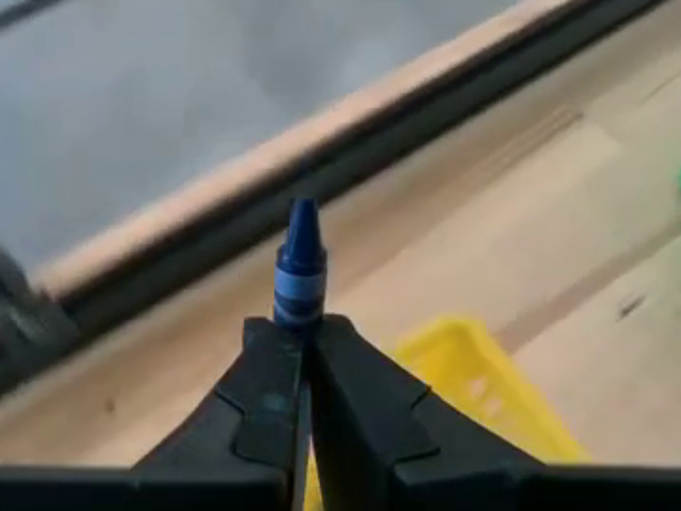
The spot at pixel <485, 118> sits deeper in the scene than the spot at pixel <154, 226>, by 5 cm.
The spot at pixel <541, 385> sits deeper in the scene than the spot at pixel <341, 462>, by 17 cm.
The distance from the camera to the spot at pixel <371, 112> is 28 cm.
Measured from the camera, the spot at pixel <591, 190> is 29 cm away.
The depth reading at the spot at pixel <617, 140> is 30 cm.
